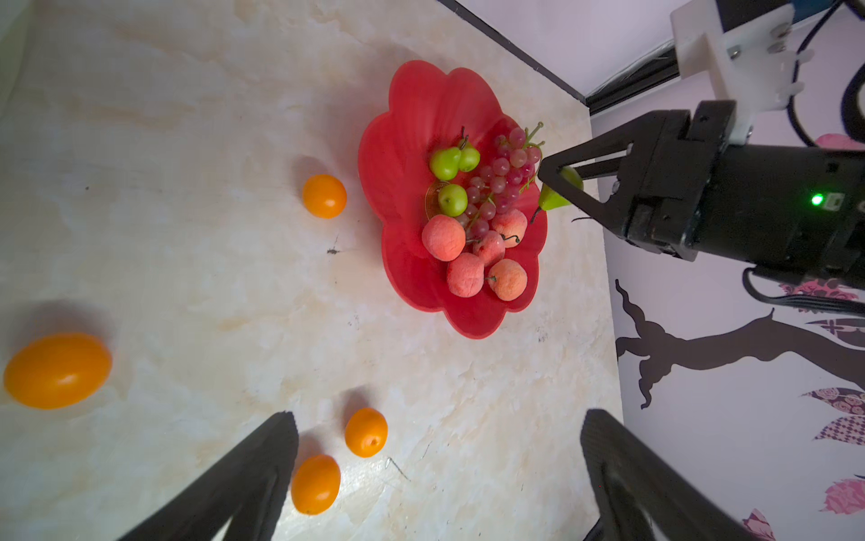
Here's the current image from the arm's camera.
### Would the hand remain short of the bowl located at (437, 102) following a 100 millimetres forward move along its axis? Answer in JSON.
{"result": true}

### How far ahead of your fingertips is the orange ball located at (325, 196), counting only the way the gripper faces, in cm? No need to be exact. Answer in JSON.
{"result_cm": 16}

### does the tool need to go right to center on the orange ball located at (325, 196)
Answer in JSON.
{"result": false}

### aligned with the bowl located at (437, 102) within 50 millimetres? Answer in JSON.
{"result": false}

